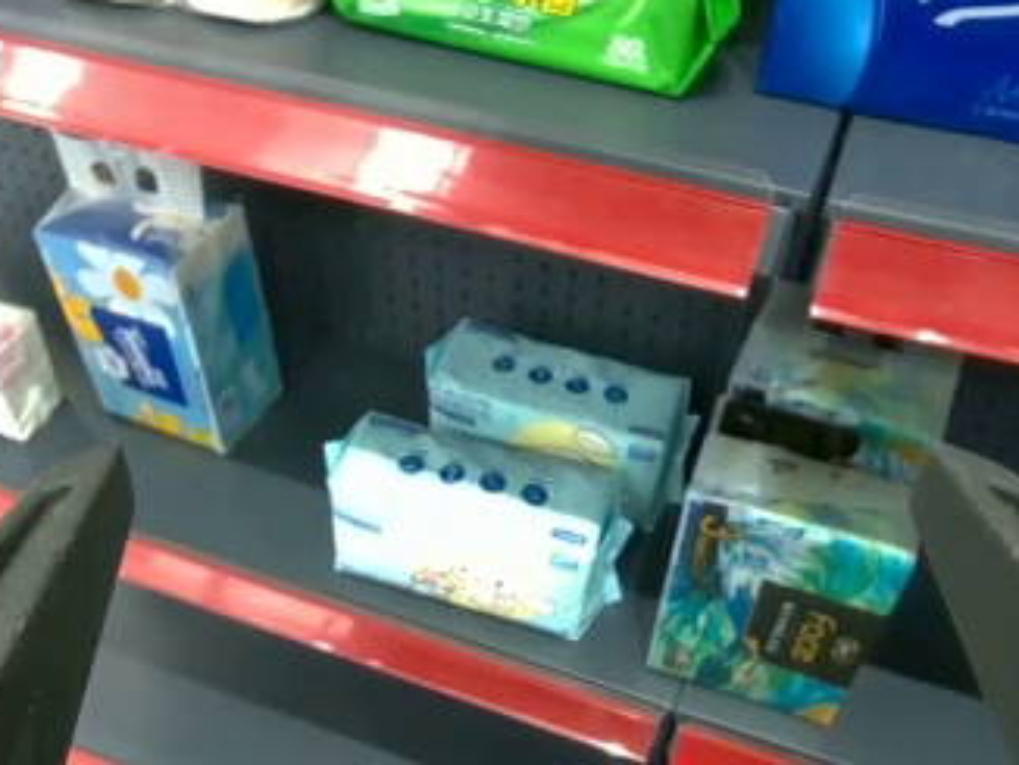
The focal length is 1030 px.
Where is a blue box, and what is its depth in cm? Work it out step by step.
Position in the image: (170, 313)
Endpoints: (134, 206), (195, 442)
Size in the image = sqrt((195 - 134)**2 + (442 - 206)**2) = 244 px
Real size ~ 19.2 cm
Depth = focal length * real size / size in the image = 1030 * 19.2 / 244 = 81.0 cm
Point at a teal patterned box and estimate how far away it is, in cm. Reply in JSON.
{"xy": [798, 566], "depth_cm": 59.3}
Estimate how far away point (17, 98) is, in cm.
51.5
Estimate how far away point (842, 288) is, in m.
0.411
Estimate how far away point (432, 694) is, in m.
1.116
